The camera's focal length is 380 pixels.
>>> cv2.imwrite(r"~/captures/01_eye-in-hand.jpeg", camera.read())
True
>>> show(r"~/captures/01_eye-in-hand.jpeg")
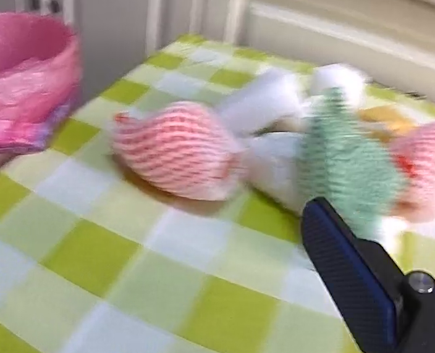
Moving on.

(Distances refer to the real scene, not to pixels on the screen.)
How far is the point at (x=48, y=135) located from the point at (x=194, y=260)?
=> Around 19 centimeters.
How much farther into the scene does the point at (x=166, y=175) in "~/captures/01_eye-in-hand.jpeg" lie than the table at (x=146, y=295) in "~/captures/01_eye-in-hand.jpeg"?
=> Estimated 5 centimeters.
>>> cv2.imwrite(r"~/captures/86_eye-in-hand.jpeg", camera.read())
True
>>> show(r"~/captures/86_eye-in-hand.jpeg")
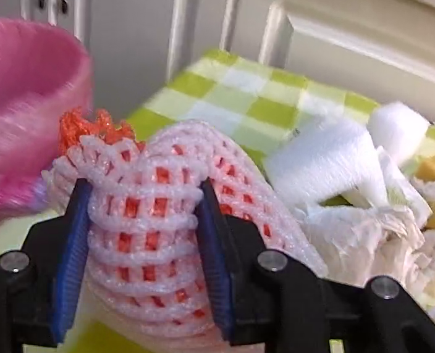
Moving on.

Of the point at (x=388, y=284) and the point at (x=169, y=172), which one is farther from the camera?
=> The point at (x=169, y=172).
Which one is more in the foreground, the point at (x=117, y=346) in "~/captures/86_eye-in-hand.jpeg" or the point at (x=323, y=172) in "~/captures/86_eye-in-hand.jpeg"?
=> The point at (x=117, y=346) in "~/captures/86_eye-in-hand.jpeg" is closer.
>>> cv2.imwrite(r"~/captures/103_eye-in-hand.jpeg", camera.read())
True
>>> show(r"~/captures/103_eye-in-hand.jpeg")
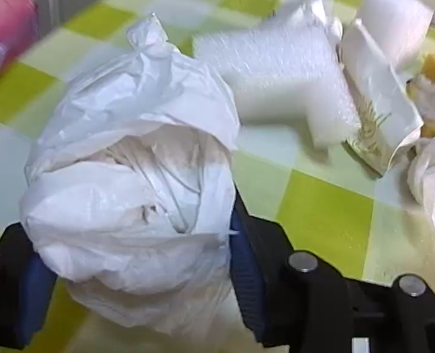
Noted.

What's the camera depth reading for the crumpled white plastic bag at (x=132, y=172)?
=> I'd say 9 centimeters.
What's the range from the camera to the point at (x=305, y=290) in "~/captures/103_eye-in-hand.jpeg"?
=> Around 8 centimeters.
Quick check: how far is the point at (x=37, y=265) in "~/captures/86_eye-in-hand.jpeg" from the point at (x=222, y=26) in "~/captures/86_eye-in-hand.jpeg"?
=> My estimate is 56 centimeters.
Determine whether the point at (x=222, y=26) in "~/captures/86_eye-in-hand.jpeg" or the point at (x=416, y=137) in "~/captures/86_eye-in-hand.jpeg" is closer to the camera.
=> The point at (x=416, y=137) in "~/captures/86_eye-in-hand.jpeg" is closest.
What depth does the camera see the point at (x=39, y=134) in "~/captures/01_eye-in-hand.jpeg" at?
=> Roughly 34 centimeters from the viewpoint.
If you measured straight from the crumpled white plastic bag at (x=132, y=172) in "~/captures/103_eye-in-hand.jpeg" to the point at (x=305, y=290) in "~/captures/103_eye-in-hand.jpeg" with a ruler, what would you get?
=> That's roughly 5 centimeters.
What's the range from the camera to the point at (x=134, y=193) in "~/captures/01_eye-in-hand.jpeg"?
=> It's about 33 centimeters away.
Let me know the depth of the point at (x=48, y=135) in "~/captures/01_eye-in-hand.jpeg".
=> About 35 centimeters.
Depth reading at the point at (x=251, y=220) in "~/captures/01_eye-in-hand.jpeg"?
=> About 32 centimeters from the camera.
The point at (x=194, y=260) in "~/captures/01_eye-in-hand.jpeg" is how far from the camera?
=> Its depth is about 28 centimeters.
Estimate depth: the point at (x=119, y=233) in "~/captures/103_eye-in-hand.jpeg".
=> Approximately 8 centimeters.
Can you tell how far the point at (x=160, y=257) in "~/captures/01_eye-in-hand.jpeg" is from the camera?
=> Its depth is about 28 centimeters.
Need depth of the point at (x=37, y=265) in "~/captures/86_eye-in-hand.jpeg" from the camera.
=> About 8 centimeters.
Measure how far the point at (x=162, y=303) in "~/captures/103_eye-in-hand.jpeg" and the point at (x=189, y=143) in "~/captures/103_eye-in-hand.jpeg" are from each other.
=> Close to 5 centimeters.
